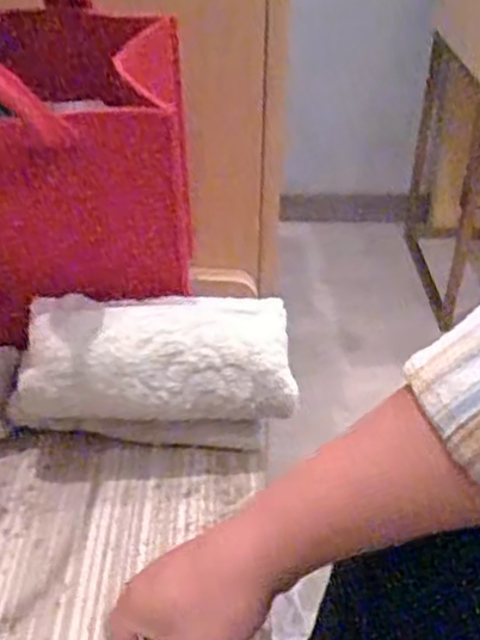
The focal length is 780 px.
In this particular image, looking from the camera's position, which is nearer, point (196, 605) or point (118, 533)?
point (196, 605)

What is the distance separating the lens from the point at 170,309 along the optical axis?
0.522 meters

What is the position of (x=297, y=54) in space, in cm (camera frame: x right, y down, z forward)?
(10.6, -45.9, 146.7)

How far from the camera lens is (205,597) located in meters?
0.337

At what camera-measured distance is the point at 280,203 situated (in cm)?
173.9

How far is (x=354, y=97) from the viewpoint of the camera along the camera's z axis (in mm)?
1628

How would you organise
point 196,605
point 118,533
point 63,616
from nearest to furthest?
point 196,605
point 63,616
point 118,533

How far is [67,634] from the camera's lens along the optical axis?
0.415 metres

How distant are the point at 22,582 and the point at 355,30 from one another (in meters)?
1.317

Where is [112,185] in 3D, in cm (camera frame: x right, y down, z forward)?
(-8.2, -8.4, 53.1)

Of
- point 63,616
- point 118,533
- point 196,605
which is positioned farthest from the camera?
point 118,533

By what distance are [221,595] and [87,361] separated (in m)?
0.209

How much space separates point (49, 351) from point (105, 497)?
0.102m

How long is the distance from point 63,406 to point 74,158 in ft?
0.502

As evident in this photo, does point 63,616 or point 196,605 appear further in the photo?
point 63,616

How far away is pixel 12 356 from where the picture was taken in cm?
57.8

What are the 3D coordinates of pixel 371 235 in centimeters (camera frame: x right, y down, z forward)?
(30.9, -18.8, 185.0)

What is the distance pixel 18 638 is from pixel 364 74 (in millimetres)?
1410

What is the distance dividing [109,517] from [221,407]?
0.335 feet

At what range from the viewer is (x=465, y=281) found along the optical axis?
154.5cm

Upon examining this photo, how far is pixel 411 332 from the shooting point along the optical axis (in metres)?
1.522

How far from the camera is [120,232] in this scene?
1.840ft
